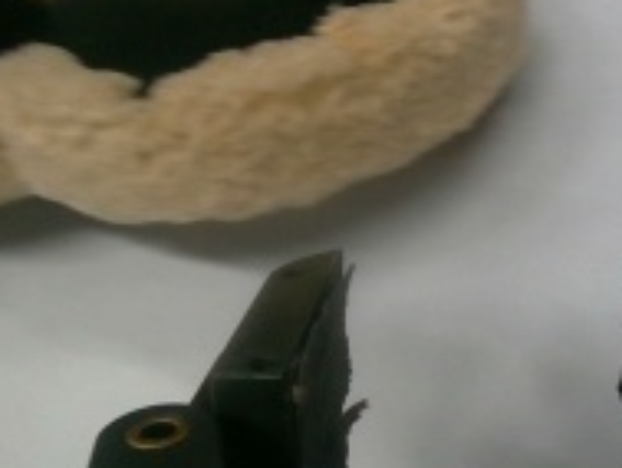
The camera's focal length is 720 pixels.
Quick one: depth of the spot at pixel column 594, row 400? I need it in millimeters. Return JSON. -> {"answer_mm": 127}
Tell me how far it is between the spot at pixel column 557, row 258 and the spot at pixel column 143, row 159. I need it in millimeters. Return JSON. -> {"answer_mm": 91}
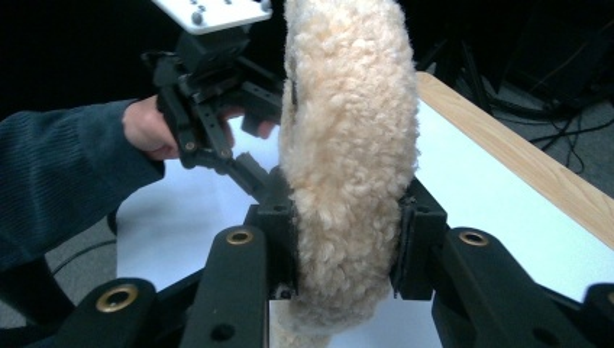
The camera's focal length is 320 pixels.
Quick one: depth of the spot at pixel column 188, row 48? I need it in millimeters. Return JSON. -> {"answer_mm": 209}
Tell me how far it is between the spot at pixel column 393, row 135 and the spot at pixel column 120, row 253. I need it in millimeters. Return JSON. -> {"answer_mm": 398}
